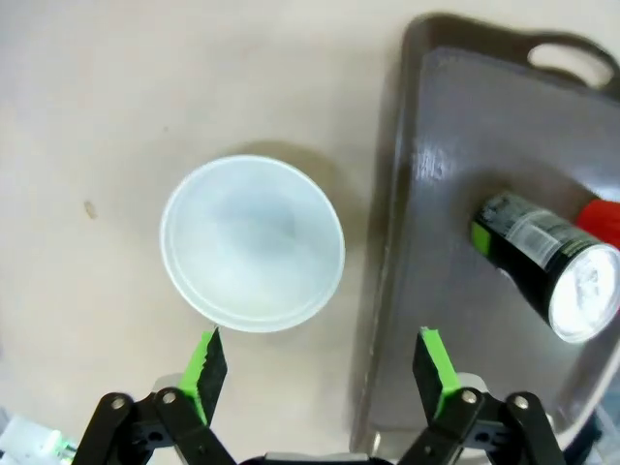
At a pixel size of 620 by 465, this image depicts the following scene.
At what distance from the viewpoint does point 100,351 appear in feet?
0.995

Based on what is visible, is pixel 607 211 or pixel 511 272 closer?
pixel 511 272

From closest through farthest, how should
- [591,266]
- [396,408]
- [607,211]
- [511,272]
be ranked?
[591,266] < [511,272] < [607,211] < [396,408]

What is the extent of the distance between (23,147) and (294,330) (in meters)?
0.293

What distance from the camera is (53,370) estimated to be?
0.322 meters

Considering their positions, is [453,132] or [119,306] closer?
[453,132]

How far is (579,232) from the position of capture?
143 millimetres

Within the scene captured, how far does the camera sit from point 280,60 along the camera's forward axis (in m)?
0.211

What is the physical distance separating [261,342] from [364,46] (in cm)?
24.2

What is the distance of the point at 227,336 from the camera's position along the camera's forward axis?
28.8cm

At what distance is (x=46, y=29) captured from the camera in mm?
194

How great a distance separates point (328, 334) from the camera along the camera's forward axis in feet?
0.928

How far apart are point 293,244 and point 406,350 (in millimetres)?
135

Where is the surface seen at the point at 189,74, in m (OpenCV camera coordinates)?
(-0.084, -0.114, 0.214)

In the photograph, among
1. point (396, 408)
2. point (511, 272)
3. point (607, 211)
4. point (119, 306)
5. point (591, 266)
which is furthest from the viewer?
point (396, 408)

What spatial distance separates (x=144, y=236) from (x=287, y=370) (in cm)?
16.7

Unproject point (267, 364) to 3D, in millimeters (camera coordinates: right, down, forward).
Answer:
(-38, 110, 297)

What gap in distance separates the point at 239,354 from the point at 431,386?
0.215 meters

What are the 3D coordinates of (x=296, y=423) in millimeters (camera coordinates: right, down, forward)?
(-14, 187, 325)

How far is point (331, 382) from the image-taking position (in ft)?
0.991

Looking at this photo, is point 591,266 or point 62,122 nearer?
point 591,266

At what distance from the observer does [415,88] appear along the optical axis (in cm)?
21.2

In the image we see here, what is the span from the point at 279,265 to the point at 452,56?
0.196m
